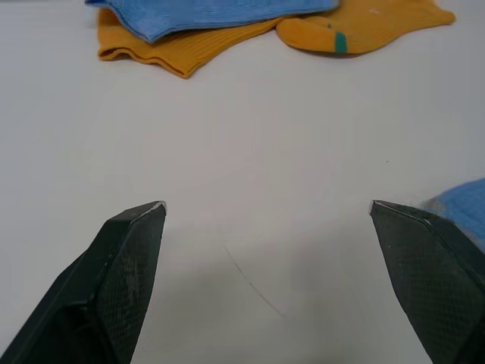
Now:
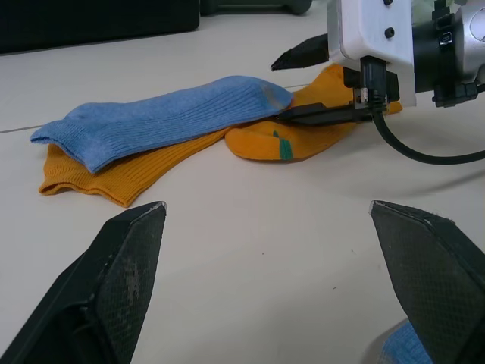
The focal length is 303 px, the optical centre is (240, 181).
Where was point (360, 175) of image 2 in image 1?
[412, 75]
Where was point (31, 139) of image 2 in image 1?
[85, 1]
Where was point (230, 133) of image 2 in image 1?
[283, 23]
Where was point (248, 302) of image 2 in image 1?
[312, 164]
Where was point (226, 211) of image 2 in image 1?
[284, 91]
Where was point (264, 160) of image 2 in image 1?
[317, 52]
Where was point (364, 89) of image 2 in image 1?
out of view
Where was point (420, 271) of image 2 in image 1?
on the gripper
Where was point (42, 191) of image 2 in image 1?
[100, 55]
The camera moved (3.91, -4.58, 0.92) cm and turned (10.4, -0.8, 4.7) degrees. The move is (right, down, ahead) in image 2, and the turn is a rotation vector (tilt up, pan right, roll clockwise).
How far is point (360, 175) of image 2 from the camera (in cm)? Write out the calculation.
In image 1: (412, 75)
Lens distortion: small
With the camera's turn undone = (412, 75) rotated by (-10.4, 0.8, -4.7) degrees = (402, 120)
Parallax in y = 120 − 175 = -55 px
Pixels from centre = 120 − 181 = -61 px
Depth = (focal length × move down − pixels from centre × move ahead) / parallax = (303 × (-4.58) − (-61) × 0.92) / (-55) = (-1387.74 − (-56.12)) / (-55) = -1331.62 / (-55) = 24.2 cm
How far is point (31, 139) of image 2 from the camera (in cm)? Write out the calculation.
In image 1: (85, 1)
Lens distortion: small
With the camera's turn undone = (85, 1) rotated by (-10.4, 0.8, -4.7) degrees = (92, 81)
Parallax in x = 92 − 31 = 61 px
Pixels from centre = 92 − 240 = -148 px
Depth = (focal length × move right − pixels from centre × move ahead) / parallax = (303 × 3.91 − (-148) × 0.92) / 61 = (1184.73 − (-136.16)) / 61 = 1320.89 / 61 = 21.7 cm
